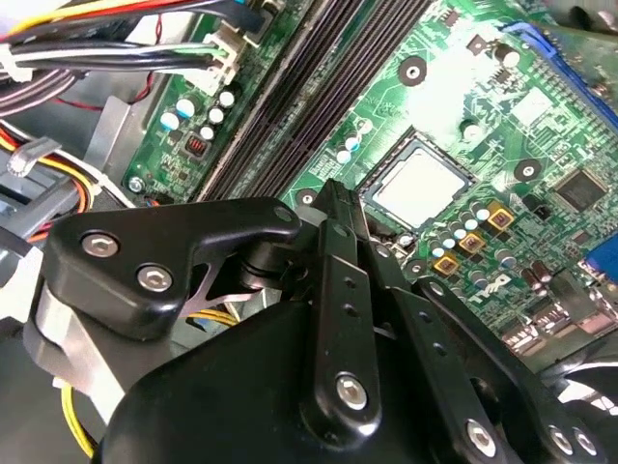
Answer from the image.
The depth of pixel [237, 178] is 18.2cm.
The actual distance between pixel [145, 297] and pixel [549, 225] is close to 20.3cm.
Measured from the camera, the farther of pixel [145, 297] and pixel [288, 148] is pixel [288, 148].
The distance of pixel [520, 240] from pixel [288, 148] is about 13.4cm.
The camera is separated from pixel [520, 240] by 20.3cm.
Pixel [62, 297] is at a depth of 7.0cm.
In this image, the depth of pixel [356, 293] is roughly 9.0cm.
